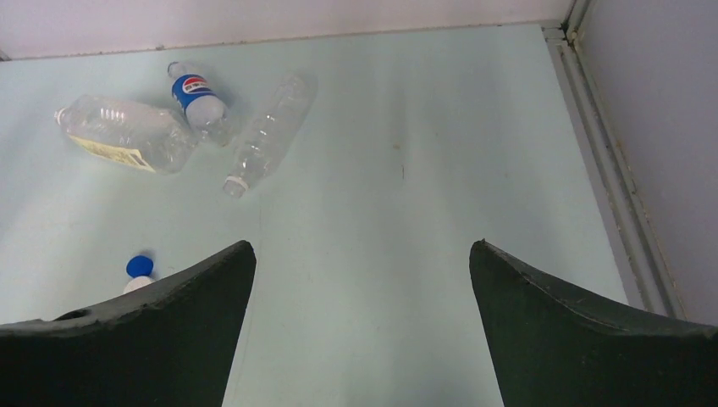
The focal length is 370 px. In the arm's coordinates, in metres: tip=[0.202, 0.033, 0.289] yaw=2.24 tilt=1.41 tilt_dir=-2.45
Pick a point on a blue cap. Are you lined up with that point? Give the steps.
Blue cap: pixel (140, 264)
Spot straight below the gripper: (395, 352)
Gap right in the picture ~ -0.328 m
Gap up in the picture ~ 0.112 m
Picture right, in the arm's axes = (cos(yaw), sin(yaw)) = (cos(2.24), sin(2.24)) = (-0.620, 0.784)
Picture up, in the arm's axes = (-sin(yaw), cos(yaw)) = (-0.784, -0.620)
Move = gap right * picture right + gap up * picture up = -0.328 * (-0.620, 0.784) + 0.112 * (-0.784, -0.620) = (0.116, -0.327) m
Goal = tip + move = (0.202, 0.033) + (0.116, -0.327) = (0.318, -0.294) m
Length of the move = sqrt(0.116**2 + (-0.327)**2) = 0.347 m
Lined up (within 0.02 m)? 0.347 >= 0.02, so no
